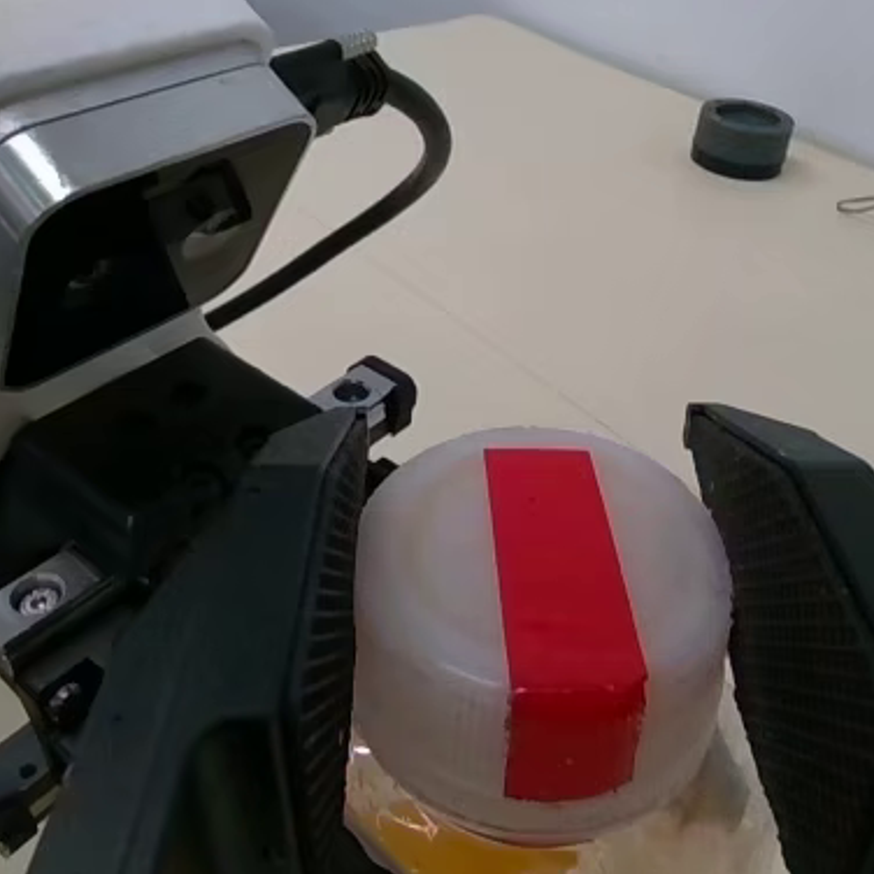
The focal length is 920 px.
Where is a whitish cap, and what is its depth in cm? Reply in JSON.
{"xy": [545, 593], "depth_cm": 8.1}
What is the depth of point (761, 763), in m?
0.083
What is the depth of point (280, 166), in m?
0.131
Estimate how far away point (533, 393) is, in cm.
41.2
